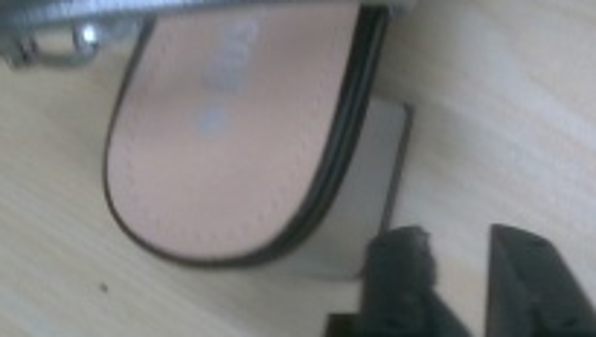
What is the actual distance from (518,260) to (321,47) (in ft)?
0.215

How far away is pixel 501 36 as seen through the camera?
174mm

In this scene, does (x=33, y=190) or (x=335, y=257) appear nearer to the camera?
(x=335, y=257)

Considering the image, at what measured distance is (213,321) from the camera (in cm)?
18.4

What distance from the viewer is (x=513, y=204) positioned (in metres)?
0.163

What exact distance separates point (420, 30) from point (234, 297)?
9.3 cm

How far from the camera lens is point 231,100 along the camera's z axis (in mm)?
139

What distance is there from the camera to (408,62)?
0.596 feet

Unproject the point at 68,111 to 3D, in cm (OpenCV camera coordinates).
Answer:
(-7.1, -1.7, 21.6)

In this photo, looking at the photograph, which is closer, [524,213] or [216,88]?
[216,88]

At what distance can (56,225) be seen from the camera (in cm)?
20.8

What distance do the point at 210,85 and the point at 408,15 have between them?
0.232ft

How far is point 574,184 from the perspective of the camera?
6.26 inches

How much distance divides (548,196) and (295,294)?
7.5 centimetres

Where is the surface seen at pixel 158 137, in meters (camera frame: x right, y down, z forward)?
(-0.029, -0.006, 0.144)

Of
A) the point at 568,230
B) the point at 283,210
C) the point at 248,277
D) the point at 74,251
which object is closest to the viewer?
the point at 283,210

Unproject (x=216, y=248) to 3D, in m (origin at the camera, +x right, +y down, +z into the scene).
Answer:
(-0.016, 0.016, 0.131)

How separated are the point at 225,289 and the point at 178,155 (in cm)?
5.9

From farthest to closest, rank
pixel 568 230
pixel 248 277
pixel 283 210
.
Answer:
pixel 248 277 > pixel 568 230 > pixel 283 210

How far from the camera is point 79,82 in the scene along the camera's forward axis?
217 millimetres

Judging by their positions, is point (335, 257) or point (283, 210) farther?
point (335, 257)

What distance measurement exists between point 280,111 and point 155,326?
0.292 feet

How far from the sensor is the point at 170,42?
0.150 m
